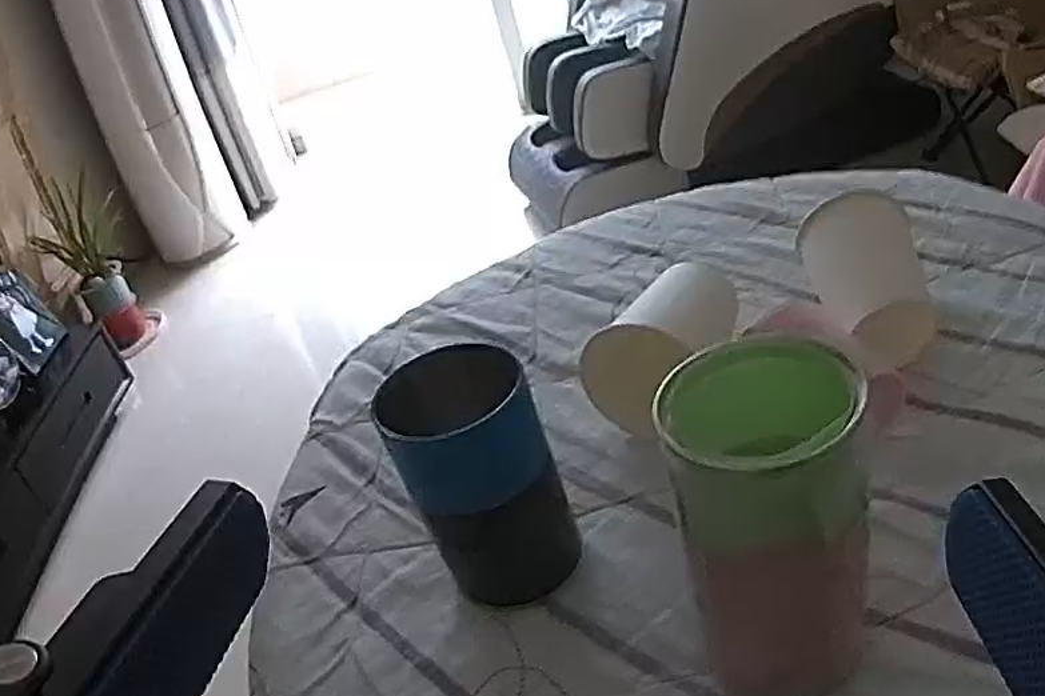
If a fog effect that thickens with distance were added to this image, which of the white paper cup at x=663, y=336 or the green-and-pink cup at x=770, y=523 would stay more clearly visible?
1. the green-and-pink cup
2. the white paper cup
1
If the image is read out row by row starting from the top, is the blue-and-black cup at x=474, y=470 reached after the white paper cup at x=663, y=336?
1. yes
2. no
1
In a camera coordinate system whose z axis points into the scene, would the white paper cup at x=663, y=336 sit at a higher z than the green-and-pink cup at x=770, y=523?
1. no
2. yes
2
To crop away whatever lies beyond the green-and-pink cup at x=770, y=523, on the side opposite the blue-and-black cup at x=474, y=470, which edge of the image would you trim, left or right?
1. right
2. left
1
